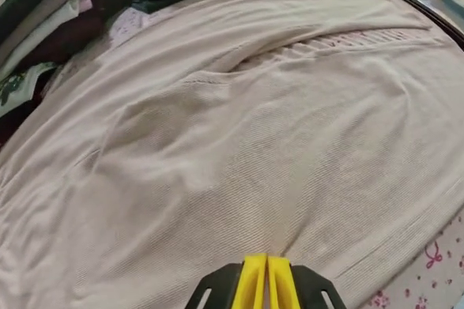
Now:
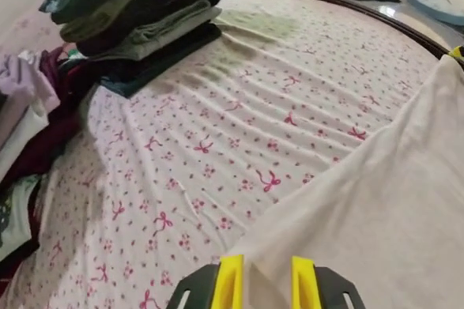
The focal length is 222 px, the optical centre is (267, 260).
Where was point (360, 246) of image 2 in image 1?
[310, 107]
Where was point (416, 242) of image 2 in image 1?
[376, 123]
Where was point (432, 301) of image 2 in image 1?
[390, 180]
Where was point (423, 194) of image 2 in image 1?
[393, 94]
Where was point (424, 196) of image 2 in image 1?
[394, 96]
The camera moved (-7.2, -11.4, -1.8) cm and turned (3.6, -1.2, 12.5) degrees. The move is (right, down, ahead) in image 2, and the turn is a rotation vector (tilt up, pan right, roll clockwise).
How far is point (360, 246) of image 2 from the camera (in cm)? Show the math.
Match in image 1: (310, 107)
Lens distortion: too large to triangulate
Depth ≈ 19.1 cm
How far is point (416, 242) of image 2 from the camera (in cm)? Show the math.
Match in image 1: (376, 123)
Lens distortion: too large to triangulate
Depth ≈ 18.9 cm
